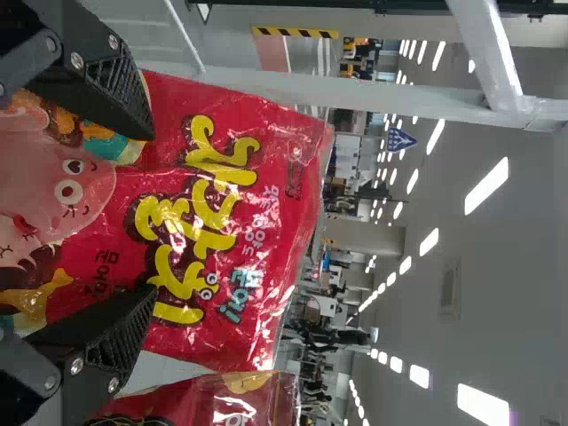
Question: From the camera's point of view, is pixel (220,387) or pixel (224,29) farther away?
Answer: Pixel (224,29) is further.

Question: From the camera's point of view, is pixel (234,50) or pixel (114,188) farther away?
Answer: Pixel (234,50) is further.

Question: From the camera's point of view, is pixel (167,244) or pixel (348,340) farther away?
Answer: Pixel (348,340) is further.

